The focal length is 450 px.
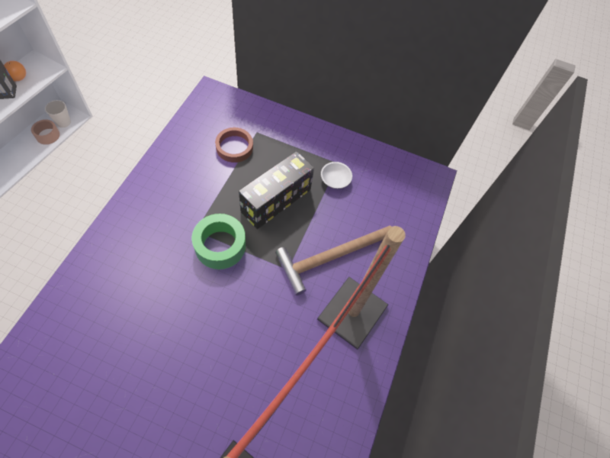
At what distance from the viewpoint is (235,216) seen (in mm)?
1079

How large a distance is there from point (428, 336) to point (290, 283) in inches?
18.45

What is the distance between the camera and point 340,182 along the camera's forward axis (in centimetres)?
114.5

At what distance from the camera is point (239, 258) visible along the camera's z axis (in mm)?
1014

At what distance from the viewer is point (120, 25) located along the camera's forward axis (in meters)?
2.260

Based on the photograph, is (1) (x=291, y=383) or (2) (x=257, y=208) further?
(2) (x=257, y=208)

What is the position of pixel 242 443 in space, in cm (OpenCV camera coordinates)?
(-7.3, 25.1, 52.9)

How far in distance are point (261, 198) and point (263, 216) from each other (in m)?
0.056

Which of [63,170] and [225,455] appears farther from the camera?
[63,170]

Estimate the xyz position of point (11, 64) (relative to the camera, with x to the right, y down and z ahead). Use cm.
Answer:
(-105.3, -59.0, 162.7)

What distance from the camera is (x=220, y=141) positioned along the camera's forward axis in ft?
3.843

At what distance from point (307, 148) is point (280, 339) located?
1.669 ft

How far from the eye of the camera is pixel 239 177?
113.3 centimetres

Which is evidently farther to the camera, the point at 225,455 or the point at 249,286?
the point at 249,286

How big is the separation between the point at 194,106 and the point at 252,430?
3.022 feet

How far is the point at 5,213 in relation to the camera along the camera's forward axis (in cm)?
172.7

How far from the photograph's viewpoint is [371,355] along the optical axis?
3.115 feet
